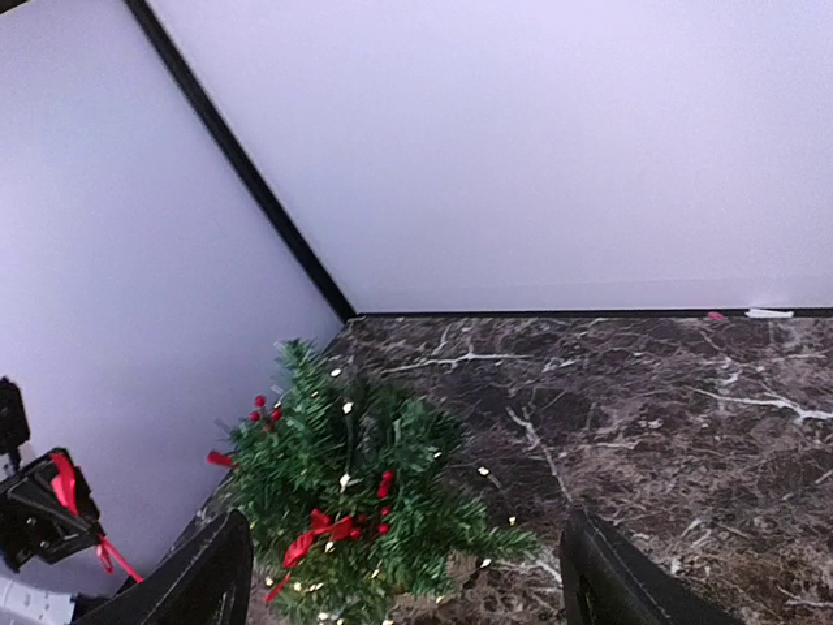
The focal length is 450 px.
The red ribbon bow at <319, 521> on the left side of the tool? yes
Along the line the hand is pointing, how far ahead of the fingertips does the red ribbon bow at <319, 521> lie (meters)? 0.122
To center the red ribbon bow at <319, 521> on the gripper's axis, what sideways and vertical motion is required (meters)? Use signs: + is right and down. -0.057, 0.153
